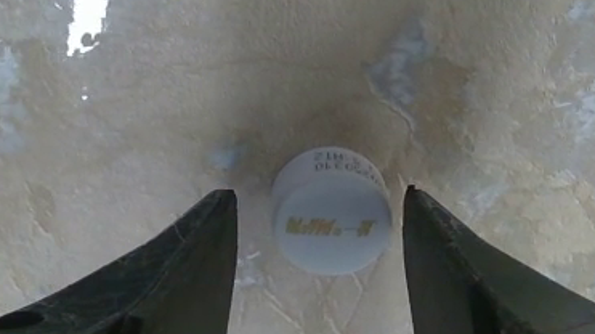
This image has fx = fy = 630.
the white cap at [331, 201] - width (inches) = 1
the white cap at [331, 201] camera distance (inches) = 6
